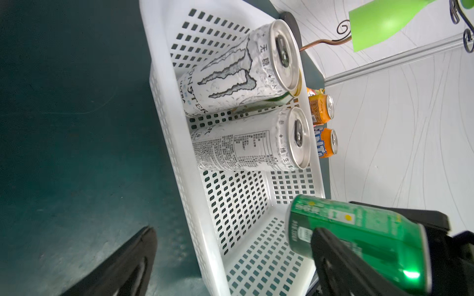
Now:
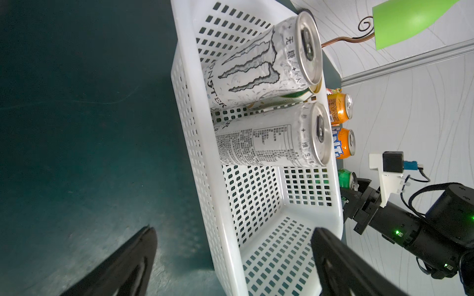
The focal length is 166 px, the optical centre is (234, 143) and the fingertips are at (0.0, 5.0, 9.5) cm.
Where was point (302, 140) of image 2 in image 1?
[280, 146]
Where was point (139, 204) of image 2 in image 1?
[119, 216]
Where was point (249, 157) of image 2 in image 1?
[231, 163]
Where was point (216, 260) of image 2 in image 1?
[203, 268]
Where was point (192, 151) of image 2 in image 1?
[174, 159]
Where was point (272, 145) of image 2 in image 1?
[252, 151]
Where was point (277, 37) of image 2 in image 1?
[252, 44]
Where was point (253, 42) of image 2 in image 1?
[231, 48]
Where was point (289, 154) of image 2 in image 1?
[269, 159]
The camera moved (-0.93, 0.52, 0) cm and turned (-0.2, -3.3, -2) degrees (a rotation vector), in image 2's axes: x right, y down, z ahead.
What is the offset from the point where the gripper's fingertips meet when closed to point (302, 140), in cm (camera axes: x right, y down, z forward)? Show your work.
Same point in image 1: (280, 146)
Lens distortion: small
Without the rotation = (280, 146) rotated by (0.2, 3.3, 2) degrees = (290, 147)
Disparity in x = 290 - 302 = -12 px
Pixels from centre = 290 - 234 = 56 px
Depth = (focal length · move right - pixels from centre · move ahead) / disparity = (166 · (-0.93) - 56 · 0) / (-12) = (-154.38 - 0) / (-12) = -154.38 / (-12) = 12.9 cm
Right of the camera = (x - centre x) · depth / focal length = (302 - 234) · 12.9 / 166 = 5.3 cm
Down from the camera = (y - centre y) · depth / focal length = (140 - 143) · 12.9 / 166 = -0.2 cm
From the fingertips = (right, down, depth) - fingertips = (5.3, -0.2, 12.9) - (0.0, 5.0, 9.5) = (5.3, -5.2, 3.4) cm
Is that point where the fingertips would close? no
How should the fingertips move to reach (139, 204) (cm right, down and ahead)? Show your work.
Same point in image 1: (119, 216)
Lens distortion: small
Without the rotation = (119, 216) rotated by (0.2, 3.3, 2) degrees = (130, 209)
Disparity in x = 130 - 139 = -9 px, too small to triangulate
Depth by eye ≈ 17.5 cm
Right of the camera ≈ -10.0 cm
Down from the camera ≈ 6.1 cm
From the fingertips = (right, down, depth) - fingertips = (-10.0, 6.1, 17.5) - (0.0, 5.0, 9.5) = (-10.0, 1.1, 8.0) cm
Is that point where the fingertips would close? no
